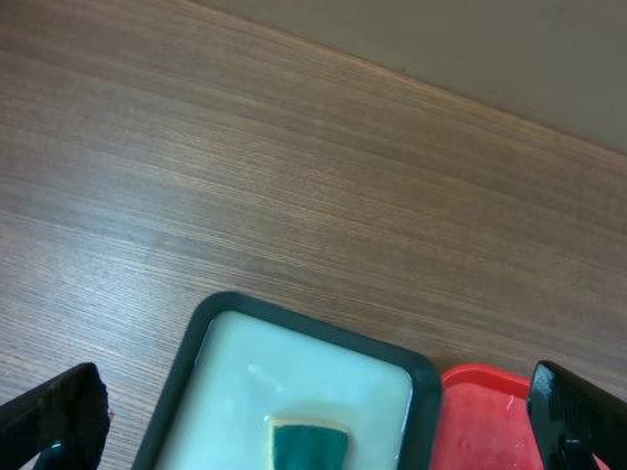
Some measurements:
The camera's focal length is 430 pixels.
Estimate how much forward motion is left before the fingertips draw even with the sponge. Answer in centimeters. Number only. 12.7
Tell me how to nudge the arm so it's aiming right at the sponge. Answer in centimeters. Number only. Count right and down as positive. -0.5, 18.1
